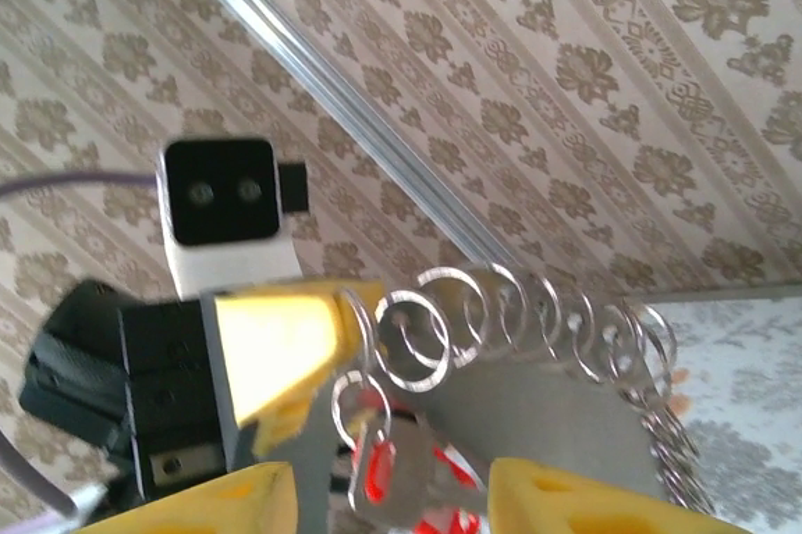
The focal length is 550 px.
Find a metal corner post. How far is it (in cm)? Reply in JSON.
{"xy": [277, 31], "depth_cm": 78.4}
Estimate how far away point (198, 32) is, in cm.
76.6
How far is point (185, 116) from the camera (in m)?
0.753
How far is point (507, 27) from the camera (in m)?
0.556
